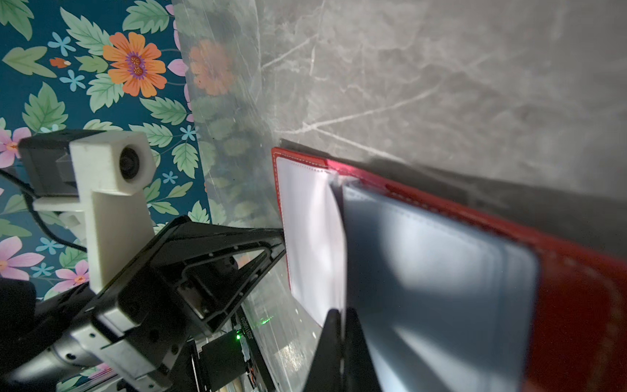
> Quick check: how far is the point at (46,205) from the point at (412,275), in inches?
7.3 inches
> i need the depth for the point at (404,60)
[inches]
The camera is 2.7 inches from the point at (404,60).
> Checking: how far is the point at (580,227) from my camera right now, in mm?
It's about 45 millimetres away.
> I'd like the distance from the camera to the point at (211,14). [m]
Roughly 0.238 metres from the viewpoint.
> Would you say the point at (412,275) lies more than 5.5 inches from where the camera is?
No.
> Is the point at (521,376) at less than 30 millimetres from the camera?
No.
